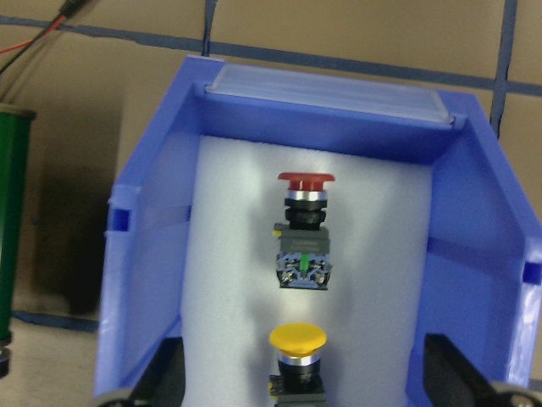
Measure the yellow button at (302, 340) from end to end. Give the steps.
Real size: about 3.8 cm
Opposite edges: (269, 340), (326, 340)
Apparent size = 326 - 269 = 57 px
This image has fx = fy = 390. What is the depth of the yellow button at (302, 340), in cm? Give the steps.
Distance = focal length * real size / apparent size = 390 * 3.8 / 57 = 26.0 cm
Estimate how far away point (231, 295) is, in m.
0.294
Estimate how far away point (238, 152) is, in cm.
29.3
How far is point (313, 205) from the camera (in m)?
0.259
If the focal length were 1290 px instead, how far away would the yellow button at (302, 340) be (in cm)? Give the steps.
Distance = focal length * real size / apparent size = 1290 * 3.8 / 57 = 86.0 cm
